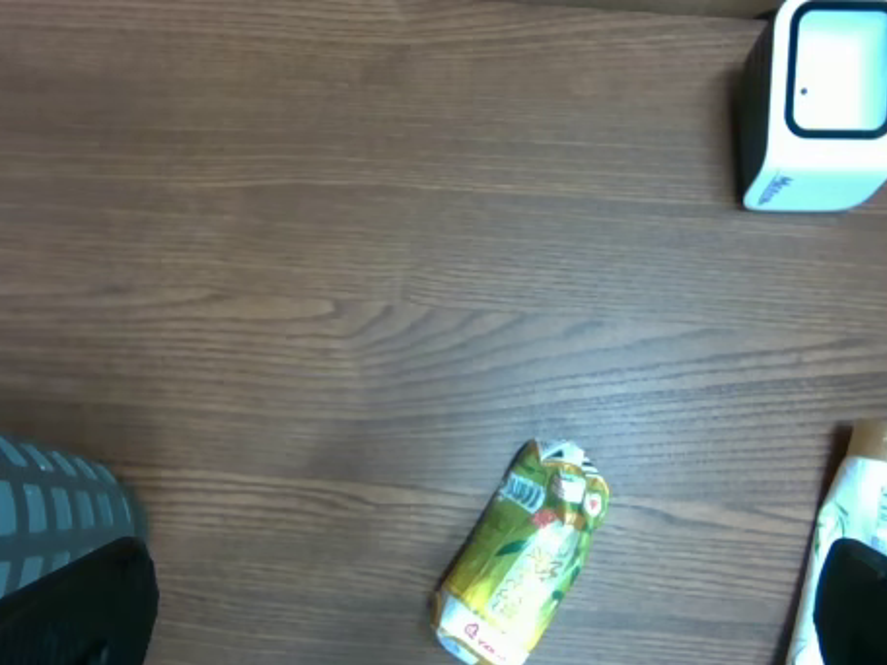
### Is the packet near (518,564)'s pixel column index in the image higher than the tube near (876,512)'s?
no

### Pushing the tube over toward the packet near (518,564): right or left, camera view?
left

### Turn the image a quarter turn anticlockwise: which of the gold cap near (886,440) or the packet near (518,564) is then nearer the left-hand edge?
the gold cap

